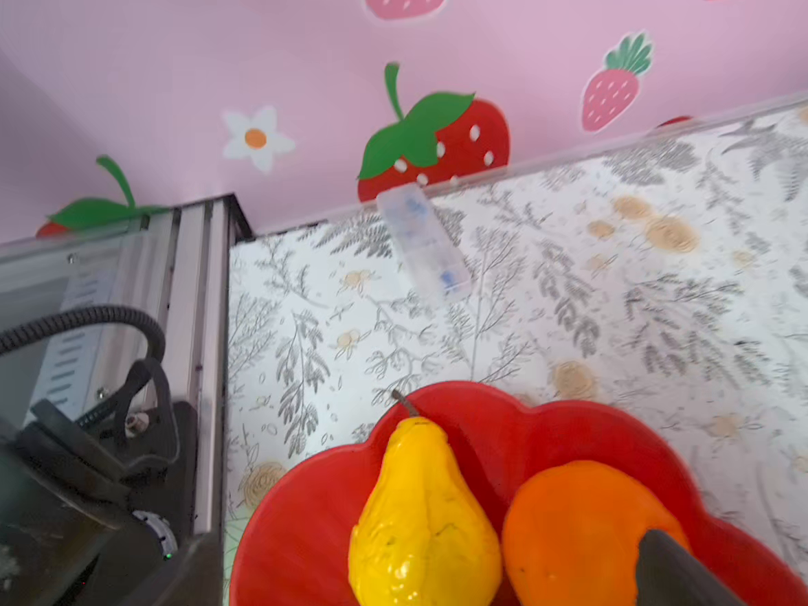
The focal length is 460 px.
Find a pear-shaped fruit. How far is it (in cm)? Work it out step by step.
Pixel: (425, 552)
Edges: (364, 508), (501, 564)
Apparent size = sqrt((501 - 364)^2 + (564 - 508)^2) = 148 px
Physical size ≈ 6.2 cm
Depth = focal length * physical size / apparent size = 460 * 6.2 / 148 = 19.3 cm
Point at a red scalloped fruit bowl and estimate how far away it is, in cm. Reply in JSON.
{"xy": [293, 598], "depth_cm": 21.4}
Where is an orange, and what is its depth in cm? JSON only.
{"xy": [581, 515], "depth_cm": 18.7}
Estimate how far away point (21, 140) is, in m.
0.371
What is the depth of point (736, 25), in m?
0.461
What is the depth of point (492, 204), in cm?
41.5
